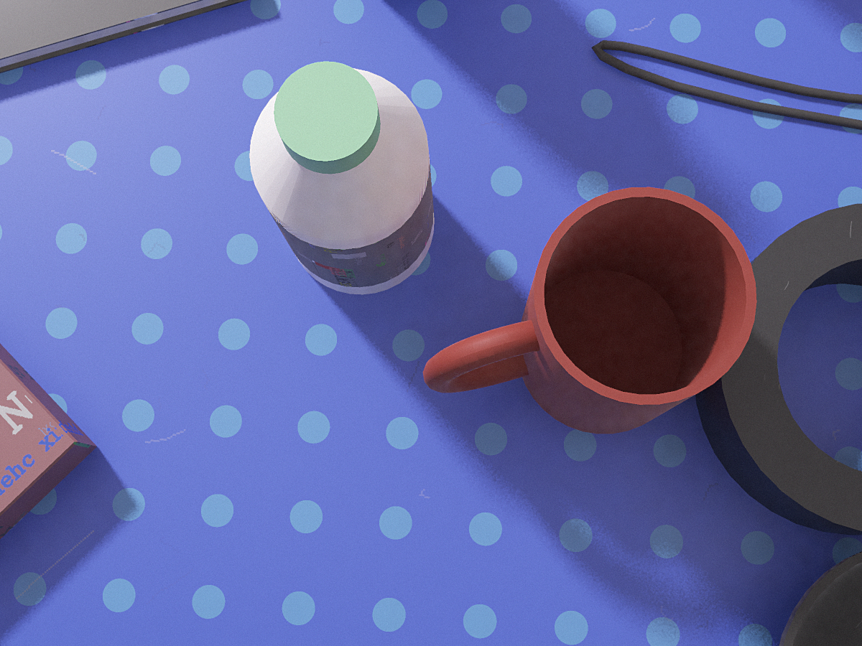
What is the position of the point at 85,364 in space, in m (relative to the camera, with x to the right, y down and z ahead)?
(-0.134, 0.016, 0.481)

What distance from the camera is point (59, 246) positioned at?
0.489m

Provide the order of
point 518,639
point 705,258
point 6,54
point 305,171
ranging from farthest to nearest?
point 6,54, point 518,639, point 705,258, point 305,171

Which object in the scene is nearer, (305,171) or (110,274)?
(305,171)

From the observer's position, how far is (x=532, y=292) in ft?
1.233

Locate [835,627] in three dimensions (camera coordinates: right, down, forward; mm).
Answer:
(147, 111, 454)

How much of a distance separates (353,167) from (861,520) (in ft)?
0.681

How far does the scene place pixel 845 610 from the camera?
45.3 cm

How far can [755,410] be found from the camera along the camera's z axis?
0.424 meters

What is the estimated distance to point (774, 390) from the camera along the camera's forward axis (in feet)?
1.396

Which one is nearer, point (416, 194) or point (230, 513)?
point (416, 194)

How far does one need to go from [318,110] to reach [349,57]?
0.486ft

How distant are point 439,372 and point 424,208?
0.063 metres

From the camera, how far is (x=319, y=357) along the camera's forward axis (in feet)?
1.573

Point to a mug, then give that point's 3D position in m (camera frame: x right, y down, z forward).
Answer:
[619, 314], at (0.072, -0.003, 0.475)

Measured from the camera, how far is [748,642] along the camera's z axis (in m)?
0.458

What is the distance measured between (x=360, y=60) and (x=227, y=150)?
2.53 inches

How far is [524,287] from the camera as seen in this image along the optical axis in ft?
1.582
